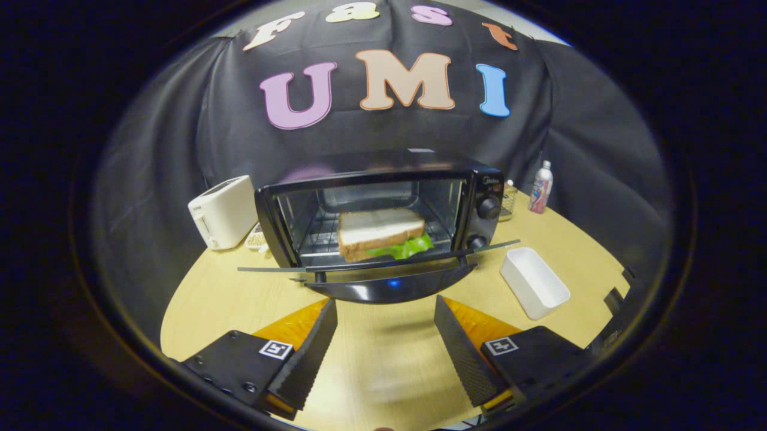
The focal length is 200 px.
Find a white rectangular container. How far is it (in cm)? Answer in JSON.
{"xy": [536, 294], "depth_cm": 21.1}
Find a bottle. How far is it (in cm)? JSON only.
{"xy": [544, 178], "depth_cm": 46.1}
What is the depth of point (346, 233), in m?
0.252
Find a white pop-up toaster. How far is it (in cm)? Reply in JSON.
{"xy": [222, 208], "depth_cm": 33.1}
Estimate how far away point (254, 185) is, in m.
0.658
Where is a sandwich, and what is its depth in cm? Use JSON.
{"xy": [382, 232], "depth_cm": 24.9}
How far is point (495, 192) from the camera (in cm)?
24.6
